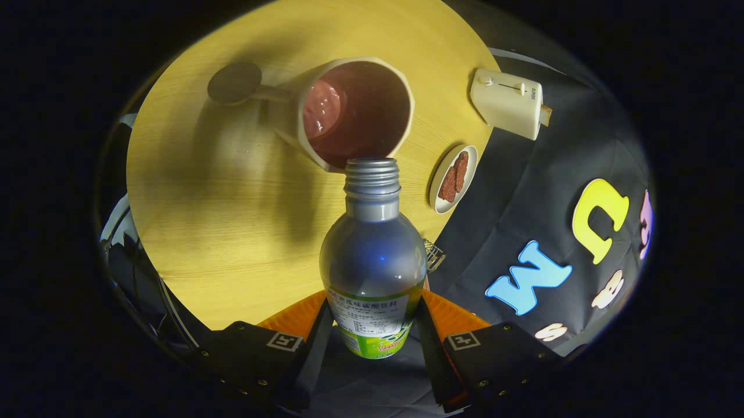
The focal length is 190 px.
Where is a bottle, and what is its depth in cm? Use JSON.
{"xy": [373, 253], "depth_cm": 8.7}
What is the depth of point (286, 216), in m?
0.250
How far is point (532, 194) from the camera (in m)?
0.522
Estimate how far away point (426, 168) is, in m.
0.390
